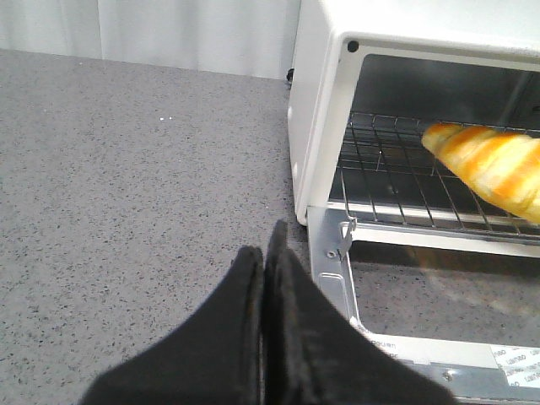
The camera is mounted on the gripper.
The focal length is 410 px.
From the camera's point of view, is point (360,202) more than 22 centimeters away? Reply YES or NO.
YES.

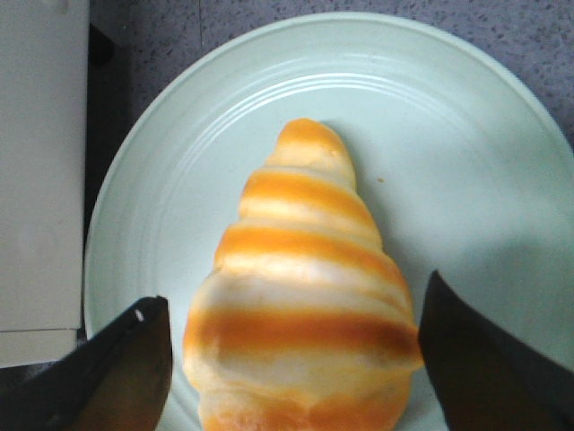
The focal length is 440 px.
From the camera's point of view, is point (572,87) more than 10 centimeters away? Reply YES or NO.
YES.

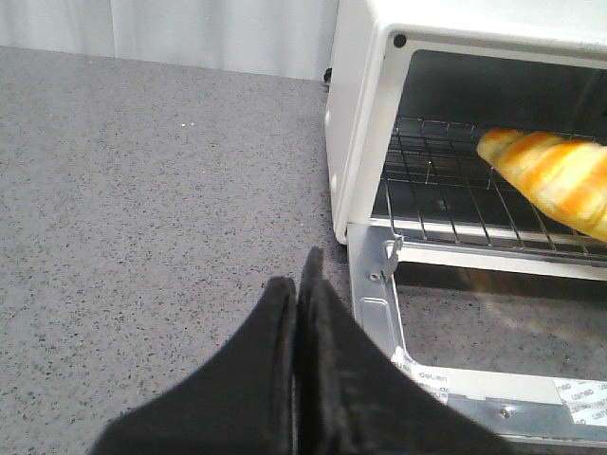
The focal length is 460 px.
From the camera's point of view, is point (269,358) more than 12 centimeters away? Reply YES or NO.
NO.

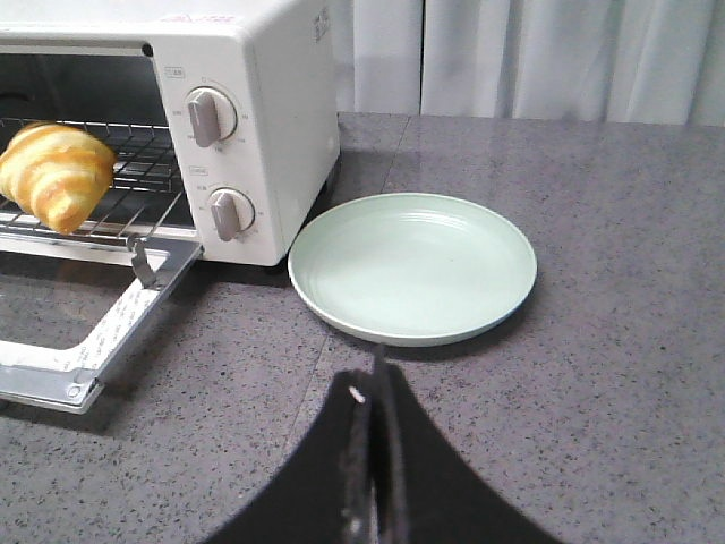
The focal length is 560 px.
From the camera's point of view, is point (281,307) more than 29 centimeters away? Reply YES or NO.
YES.

